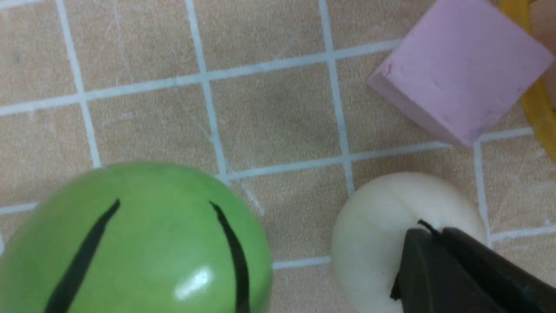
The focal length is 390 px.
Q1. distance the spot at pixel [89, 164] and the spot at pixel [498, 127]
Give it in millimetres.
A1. roughly 158 millimetres

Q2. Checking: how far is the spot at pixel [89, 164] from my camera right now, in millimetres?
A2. roughly 157 millimetres

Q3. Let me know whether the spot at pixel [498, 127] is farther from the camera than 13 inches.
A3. no

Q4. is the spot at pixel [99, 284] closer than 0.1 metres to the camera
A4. yes

